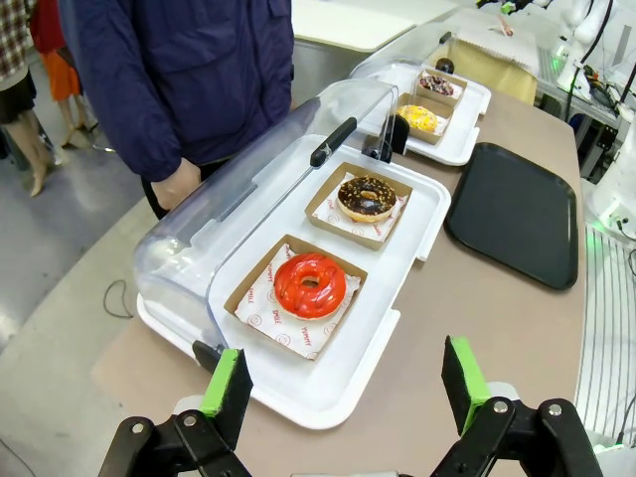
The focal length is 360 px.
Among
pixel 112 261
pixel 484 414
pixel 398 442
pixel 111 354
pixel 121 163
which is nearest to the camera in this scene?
pixel 484 414

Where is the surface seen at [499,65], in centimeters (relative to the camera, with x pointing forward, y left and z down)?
(148.7, -87.9, -97.0)

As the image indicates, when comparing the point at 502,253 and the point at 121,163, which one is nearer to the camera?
the point at 502,253

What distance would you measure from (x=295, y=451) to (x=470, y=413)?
0.317 m

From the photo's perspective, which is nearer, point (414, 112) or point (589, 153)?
point (414, 112)

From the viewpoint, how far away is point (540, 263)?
54.1 cm

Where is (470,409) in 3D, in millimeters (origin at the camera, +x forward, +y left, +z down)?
(98, -45, 47)

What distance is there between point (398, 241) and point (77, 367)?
1377 mm

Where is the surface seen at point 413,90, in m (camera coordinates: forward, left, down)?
(0.795, -0.216, -0.406)

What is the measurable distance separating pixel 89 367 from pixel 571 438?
5.100 ft

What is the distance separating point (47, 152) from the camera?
1893mm

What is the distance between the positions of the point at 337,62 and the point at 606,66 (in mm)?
2034

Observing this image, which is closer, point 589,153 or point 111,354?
point 111,354

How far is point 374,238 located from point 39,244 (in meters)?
2.015

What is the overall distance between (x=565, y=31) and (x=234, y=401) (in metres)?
2.927

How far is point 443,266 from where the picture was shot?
527 millimetres

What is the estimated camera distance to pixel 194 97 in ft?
1.685

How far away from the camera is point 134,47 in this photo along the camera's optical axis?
1.273 ft

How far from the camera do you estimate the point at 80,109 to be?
2065mm

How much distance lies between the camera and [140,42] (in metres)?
0.419

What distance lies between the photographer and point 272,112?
652mm

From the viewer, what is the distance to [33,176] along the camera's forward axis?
1.929m

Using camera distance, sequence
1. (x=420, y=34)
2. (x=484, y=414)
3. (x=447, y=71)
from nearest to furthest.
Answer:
(x=484, y=414)
(x=447, y=71)
(x=420, y=34)
